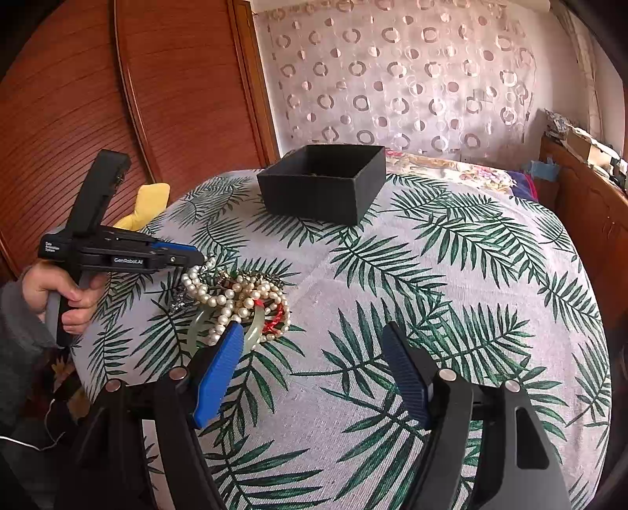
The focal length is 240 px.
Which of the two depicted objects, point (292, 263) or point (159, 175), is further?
point (159, 175)

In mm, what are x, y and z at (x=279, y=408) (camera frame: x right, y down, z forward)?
(-21, 90, 131)

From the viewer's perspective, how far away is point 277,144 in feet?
7.437

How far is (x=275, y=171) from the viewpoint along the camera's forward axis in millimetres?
304

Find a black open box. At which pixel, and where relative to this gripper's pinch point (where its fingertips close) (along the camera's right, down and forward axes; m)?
[314, 192], offset (0.000, -0.115, 0.125)

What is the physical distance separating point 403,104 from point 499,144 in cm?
87.6

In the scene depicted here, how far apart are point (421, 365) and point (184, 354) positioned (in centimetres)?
17.6

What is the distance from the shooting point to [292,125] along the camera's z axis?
2.075 m

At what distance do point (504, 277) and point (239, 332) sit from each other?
0.219m

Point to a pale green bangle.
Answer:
(254, 325)

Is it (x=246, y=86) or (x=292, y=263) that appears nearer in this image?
(x=292, y=263)

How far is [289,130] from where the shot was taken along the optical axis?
2123 mm

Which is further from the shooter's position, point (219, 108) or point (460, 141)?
point (460, 141)

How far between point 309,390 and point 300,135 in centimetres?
240.1

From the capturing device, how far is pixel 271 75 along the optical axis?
175.5 centimetres

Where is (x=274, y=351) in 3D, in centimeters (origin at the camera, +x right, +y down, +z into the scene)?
(-2.7, 6.2, 16.4)

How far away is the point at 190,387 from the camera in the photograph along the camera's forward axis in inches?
2.64

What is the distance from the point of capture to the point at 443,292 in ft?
0.574

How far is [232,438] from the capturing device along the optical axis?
0.383 ft
